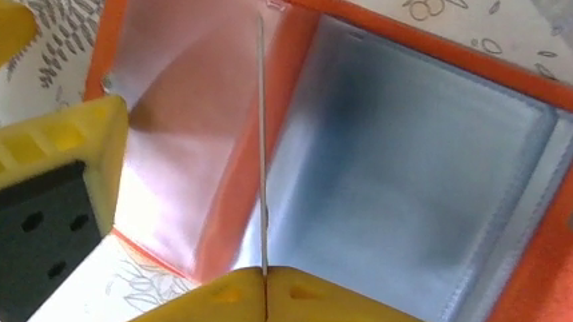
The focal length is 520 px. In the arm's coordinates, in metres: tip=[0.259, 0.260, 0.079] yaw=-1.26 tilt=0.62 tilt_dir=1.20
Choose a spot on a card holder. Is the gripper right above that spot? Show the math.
Card holder: at (556, 309)
Where the gripper would land: (368, 209)
Offset right in the image ≈ 0.047 m
Offset up in the image ≈ -0.020 m
Image right, in the arm's axes = (cos(yaw), sin(yaw)) = (cos(-1.26), sin(-1.26)) = (0.306, -0.952)
Image up, in the arm's axes = (-sin(yaw), cos(yaw)) = (0.952, 0.306)
Move = offset right × image right + offset up × image up = 0.047 × (0.306, -0.952) + (-0.020) × (0.952, 0.306) = (-0.005, -0.051) m
New position = tip + move = (0.259, 0.260) + (-0.005, -0.051) = (0.254, 0.209) m
Distance to move = √((-0.005)² + (-0.051)²) = 0.051 m
Lined up (within 0.02 m)? 0.051 ≥ 0.02, so no
